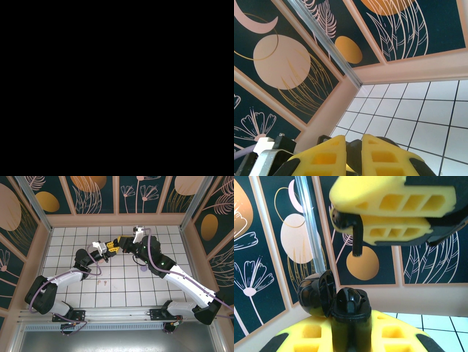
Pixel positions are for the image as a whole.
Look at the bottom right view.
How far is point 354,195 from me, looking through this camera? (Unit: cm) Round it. 7 cm.
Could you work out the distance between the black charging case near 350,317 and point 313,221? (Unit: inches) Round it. 31 in.
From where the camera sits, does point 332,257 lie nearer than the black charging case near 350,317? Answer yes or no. No.
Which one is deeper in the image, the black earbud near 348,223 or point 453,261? Point 453,261.
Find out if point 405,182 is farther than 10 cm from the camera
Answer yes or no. No.
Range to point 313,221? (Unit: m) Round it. 0.78 m.
